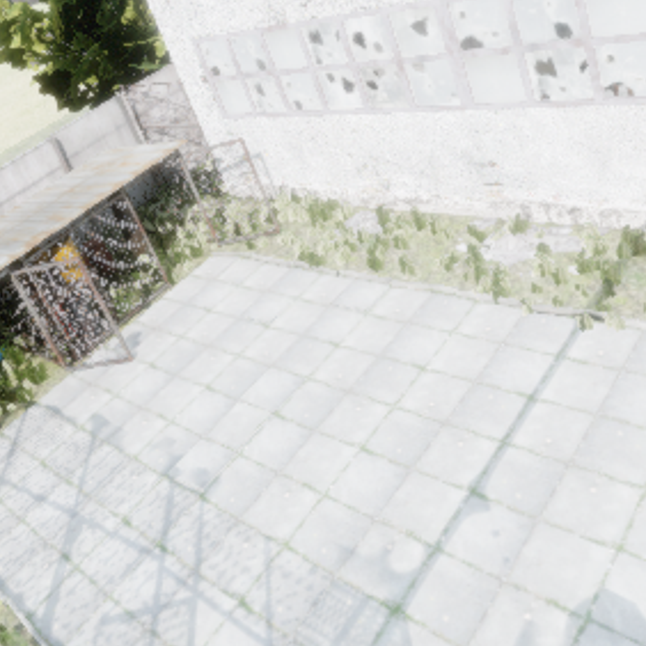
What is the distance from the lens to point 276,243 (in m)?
19.2

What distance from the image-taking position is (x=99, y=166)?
1953cm

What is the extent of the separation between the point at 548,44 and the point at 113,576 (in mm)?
11784

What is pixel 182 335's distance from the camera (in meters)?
17.1

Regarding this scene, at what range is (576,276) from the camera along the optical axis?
1440 centimetres

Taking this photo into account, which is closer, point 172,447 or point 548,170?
point 172,447

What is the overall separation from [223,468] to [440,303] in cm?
528

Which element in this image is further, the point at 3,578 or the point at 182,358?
the point at 182,358

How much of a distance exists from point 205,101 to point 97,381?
876cm

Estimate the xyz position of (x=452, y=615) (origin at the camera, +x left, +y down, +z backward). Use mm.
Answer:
(-1504, 3438, -10083)

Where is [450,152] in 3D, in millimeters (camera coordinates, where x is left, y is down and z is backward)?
(-2796, -3884, -16331)

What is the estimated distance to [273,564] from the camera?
37.5 ft

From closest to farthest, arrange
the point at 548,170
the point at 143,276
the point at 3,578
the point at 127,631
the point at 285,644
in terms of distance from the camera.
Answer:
the point at 285,644 → the point at 127,631 → the point at 3,578 → the point at 548,170 → the point at 143,276

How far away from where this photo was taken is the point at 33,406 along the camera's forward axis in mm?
16687

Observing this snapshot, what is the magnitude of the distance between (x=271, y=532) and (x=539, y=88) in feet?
46.9

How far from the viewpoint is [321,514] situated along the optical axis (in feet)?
39.0

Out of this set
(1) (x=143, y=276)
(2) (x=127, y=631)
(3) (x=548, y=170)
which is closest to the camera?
(2) (x=127, y=631)

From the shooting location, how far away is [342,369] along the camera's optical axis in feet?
47.1

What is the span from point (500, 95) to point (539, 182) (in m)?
6.69

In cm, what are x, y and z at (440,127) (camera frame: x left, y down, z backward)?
(-257, -438, -1600)

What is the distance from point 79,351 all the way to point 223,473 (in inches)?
222

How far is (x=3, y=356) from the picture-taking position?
61.2 ft
